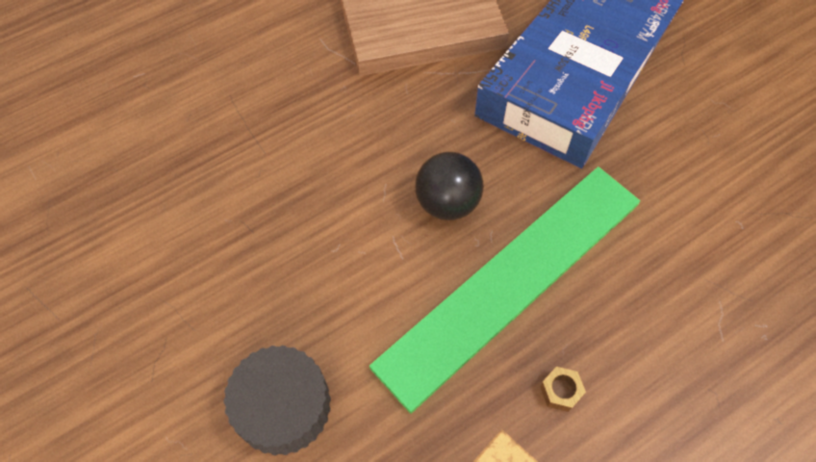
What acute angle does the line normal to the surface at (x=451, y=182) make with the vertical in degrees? approximately 25 deg
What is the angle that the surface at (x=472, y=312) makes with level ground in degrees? approximately 0 deg
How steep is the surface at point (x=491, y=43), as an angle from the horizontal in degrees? approximately 90 deg
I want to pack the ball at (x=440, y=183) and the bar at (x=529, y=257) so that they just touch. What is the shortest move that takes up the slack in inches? approximately 1.1 inches
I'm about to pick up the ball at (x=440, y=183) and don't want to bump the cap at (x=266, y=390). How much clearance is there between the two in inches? approximately 4.2 inches
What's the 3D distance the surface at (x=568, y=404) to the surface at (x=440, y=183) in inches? approximately 5.3 inches
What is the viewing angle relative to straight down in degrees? approximately 27 deg
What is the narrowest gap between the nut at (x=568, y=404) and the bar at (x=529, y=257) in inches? approximately 1.4 inches
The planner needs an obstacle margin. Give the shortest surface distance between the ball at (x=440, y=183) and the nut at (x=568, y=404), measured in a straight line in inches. approximately 3.8 inches
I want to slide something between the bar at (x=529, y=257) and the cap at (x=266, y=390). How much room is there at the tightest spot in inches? approximately 0.9 inches
